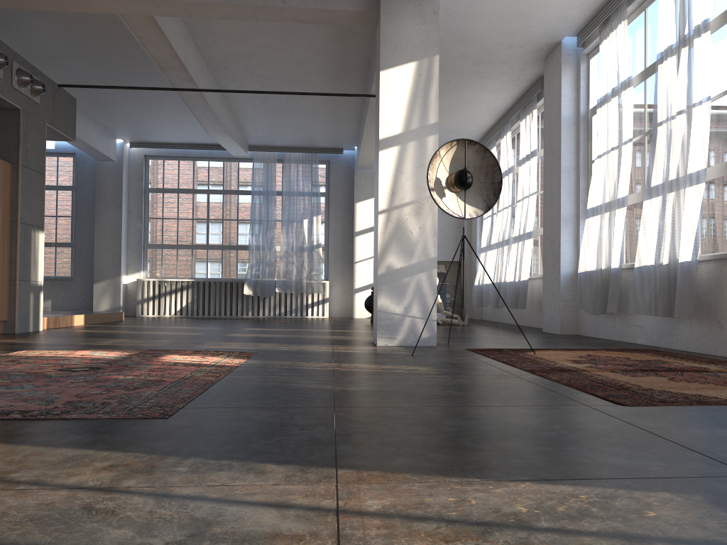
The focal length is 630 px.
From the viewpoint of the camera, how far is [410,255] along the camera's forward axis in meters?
6.16

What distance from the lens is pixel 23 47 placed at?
29.2 feet

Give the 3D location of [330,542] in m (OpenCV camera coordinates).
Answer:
(-0.11, 0.48, 1.19)

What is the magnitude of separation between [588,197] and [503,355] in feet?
11.6

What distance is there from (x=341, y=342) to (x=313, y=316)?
8147mm

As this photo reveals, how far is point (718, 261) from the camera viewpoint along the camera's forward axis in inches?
212

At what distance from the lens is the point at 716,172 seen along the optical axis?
5.59 meters

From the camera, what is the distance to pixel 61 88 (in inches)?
343

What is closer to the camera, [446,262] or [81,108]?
[81,108]

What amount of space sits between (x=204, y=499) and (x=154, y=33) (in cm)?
712

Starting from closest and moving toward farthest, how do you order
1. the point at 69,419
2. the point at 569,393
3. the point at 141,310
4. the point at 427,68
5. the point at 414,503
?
the point at 414,503 → the point at 69,419 → the point at 569,393 → the point at 427,68 → the point at 141,310

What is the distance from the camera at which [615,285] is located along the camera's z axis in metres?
6.93

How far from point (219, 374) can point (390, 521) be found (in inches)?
104

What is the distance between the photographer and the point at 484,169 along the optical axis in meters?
5.82

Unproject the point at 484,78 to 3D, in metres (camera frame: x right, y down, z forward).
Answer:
(1.49, -3.30, 9.97)

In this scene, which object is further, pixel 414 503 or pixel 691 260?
pixel 691 260

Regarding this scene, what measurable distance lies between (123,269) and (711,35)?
41.3ft

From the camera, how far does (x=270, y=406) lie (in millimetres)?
2649

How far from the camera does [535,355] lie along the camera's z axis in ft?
16.9

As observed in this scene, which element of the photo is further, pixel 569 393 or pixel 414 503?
pixel 569 393

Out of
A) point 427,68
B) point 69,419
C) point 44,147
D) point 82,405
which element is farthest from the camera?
point 44,147

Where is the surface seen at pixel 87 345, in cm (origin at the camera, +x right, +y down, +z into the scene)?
(-282, 55, 586)

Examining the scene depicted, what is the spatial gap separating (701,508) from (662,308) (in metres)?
4.76
